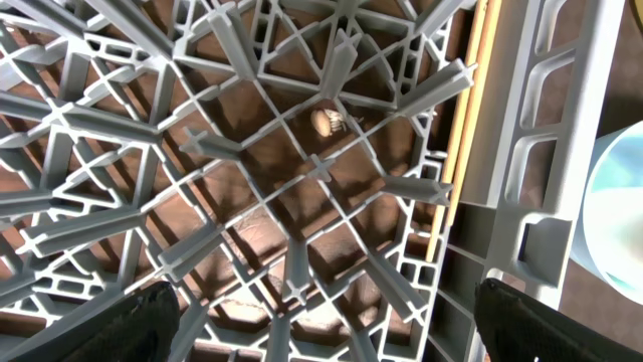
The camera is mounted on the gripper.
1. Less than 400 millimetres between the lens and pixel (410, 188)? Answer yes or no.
yes
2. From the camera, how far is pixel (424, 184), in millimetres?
~153 millimetres
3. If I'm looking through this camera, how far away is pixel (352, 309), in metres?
~0.239 metres
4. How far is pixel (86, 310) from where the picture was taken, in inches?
~6.9 inches
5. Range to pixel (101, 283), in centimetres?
~20.3 centimetres
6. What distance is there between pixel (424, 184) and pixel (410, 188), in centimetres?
~1.7 centimetres
